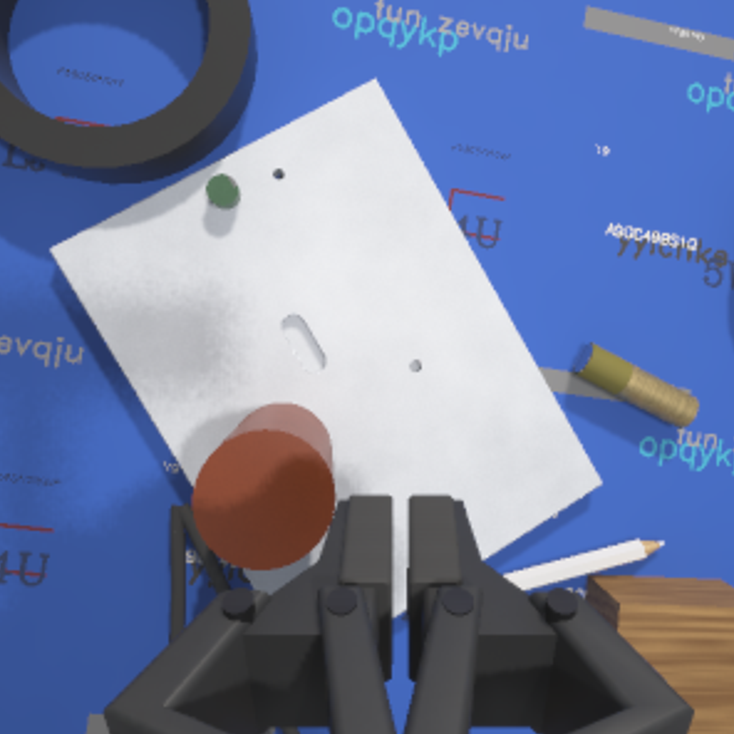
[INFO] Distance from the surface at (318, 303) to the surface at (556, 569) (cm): 14
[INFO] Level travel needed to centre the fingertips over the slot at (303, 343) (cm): 4
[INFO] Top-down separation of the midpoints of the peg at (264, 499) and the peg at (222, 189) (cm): 10
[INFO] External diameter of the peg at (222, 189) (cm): 1
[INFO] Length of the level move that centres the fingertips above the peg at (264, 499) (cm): 3
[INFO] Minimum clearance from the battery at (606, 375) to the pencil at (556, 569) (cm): 5
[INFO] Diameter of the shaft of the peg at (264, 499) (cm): 4
